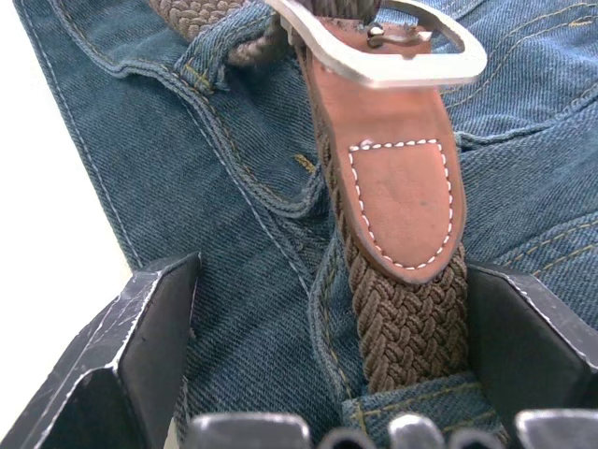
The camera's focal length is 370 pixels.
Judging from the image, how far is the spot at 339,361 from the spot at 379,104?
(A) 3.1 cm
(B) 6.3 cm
B

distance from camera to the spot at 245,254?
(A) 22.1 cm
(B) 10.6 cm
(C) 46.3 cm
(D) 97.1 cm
B

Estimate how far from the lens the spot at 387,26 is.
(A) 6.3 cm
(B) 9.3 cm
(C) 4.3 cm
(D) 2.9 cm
B

